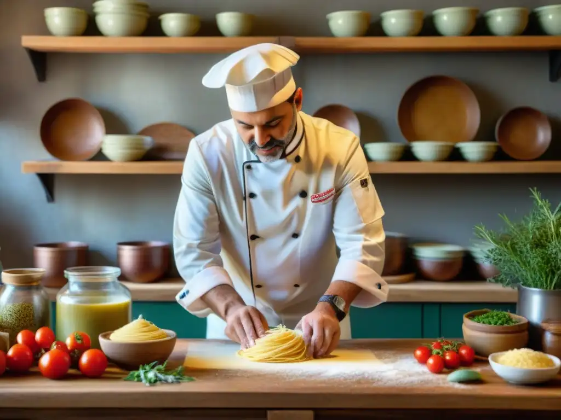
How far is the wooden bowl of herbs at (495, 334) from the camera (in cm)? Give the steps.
Endpoints: (462, 332), (528, 332)
Actual size ≈ 18.2 cm
Apparent size = 528 − 462 = 66 px
Focal length ≈ 670 px
Distance = focal length × actual size ÷ apparent size = 670 × 18.2 ÷ 66 = 184.8 cm
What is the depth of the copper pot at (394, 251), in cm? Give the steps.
Endpoints: (395, 232), (392, 275)
Actual size ≈ 22.4 cm
Apparent size = √((395 − 392)² + (275 − 232)²) = 43 px
Distance = focal length × actual size ÷ apparent size = 670 × 22.4 ÷ 43 = 349.0 cm
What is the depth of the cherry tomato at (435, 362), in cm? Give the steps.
Endpoints: (435, 354), (435, 373)
Actual size ≈ 5.0 cm
Apparent size = 373 − 354 = 19 px
Distance = focal length × actual size ÷ apparent size = 670 × 5.0 ÷ 19 = 176.3 cm
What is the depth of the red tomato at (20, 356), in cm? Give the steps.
Endpoints: (20, 343), (20, 372)
Actual size ≈ 7.2 cm
Apparent size = 372 − 343 = 29 px
Distance = focal length × actual size ÷ apparent size = 670 × 7.2 ÷ 29 = 166.3 cm
